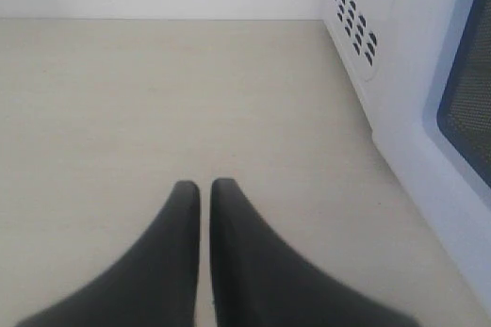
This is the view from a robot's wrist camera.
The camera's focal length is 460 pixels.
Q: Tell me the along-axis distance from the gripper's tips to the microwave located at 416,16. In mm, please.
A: 247 mm
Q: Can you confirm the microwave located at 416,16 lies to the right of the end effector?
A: yes
